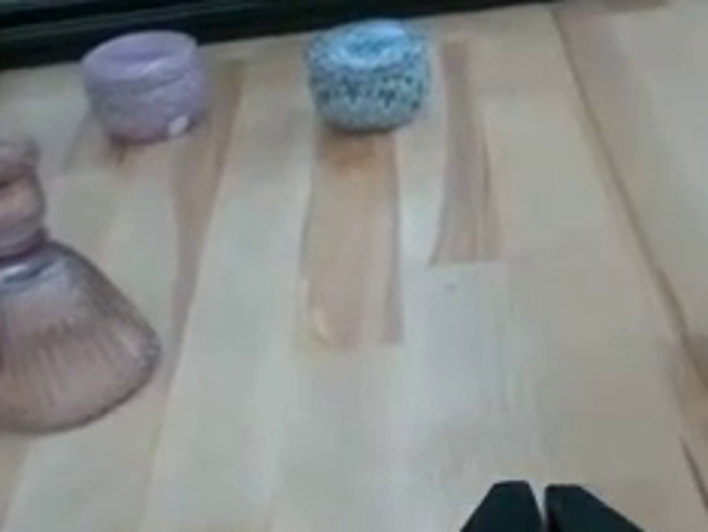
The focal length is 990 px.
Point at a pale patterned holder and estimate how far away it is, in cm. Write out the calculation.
Pixel: (62, 334)
Edges: (8, 139), (82, 420)
Apparent size = √((82 - 8)² + (420 - 139)²) = 291 px
True size ≈ 9.9 cm
Depth = focal length · true size / apparent size = 990 · 9.9 / 291 = 33.7 cm
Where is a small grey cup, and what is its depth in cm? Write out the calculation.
Pixel: (370, 55)
Edges: (310, 77), (428, 77)
Apparent size = 428 - 310 = 118 px
True size ≈ 5.9 cm
Depth = focal length · true size / apparent size = 990 · 5.9 / 118 = 49.5 cm
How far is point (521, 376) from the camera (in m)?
0.347
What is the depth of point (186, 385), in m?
0.362
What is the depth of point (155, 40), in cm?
52.1
